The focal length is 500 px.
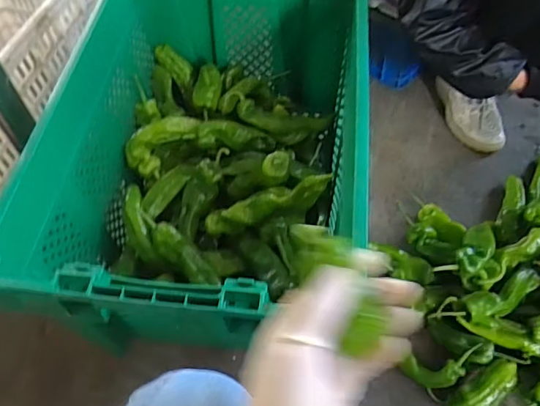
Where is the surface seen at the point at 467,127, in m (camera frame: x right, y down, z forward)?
(0.411, -0.156, 1.047)

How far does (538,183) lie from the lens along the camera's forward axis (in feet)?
3.146

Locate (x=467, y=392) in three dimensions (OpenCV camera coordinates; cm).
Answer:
(29.7, 28.5, 75.8)

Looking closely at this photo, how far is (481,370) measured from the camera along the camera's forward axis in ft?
2.493

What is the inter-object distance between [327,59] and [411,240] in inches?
14.28

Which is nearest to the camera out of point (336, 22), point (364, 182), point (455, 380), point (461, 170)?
point (364, 182)

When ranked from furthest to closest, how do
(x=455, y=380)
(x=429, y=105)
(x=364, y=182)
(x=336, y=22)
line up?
1. (x=429, y=105)
2. (x=336, y=22)
3. (x=455, y=380)
4. (x=364, y=182)

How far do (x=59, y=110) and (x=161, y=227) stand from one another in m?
0.199

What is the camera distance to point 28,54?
35.38 inches

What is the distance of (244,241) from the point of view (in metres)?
0.735

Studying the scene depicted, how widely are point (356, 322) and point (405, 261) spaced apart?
0.631m

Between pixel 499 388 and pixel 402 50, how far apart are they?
2.345 ft

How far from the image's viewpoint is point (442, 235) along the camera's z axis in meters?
0.909

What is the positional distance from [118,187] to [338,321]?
0.581 m

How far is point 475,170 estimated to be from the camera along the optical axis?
1017 mm

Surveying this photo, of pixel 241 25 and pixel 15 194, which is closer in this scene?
pixel 15 194

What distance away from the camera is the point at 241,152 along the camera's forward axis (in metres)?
0.798

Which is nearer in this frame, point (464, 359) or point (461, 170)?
point (464, 359)

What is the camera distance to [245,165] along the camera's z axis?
78.7 centimetres

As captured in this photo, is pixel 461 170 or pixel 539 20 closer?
pixel 539 20

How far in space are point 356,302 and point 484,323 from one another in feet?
1.896

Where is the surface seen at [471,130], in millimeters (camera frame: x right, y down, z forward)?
(416, -150, 1037)

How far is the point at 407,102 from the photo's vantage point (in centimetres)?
114.5
